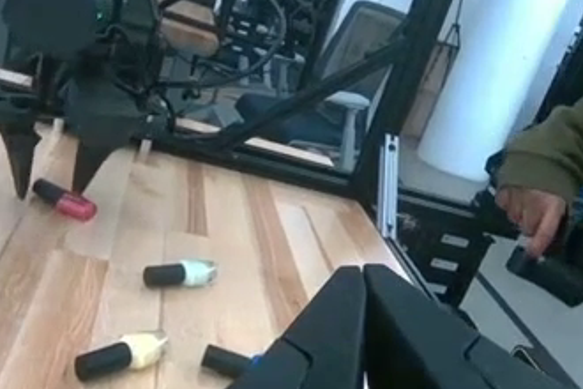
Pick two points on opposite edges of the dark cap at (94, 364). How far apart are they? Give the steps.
True size ≈ 3.5 cm
Opposite edges: (74, 371), (131, 352)
Apparent size = sqrt((131 - 74)^2 + (371 - 352)^2) = 60 px
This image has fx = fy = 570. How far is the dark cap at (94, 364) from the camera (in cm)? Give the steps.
Depth = focal length * true size / apparent size = 570 * 3.5 / 60 = 33.2 cm
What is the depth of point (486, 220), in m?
0.881
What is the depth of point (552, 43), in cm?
365.2
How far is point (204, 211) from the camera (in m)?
0.626
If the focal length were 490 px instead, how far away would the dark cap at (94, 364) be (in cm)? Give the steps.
Depth = focal length * true size / apparent size = 490 * 3.5 / 60 = 28.6 cm
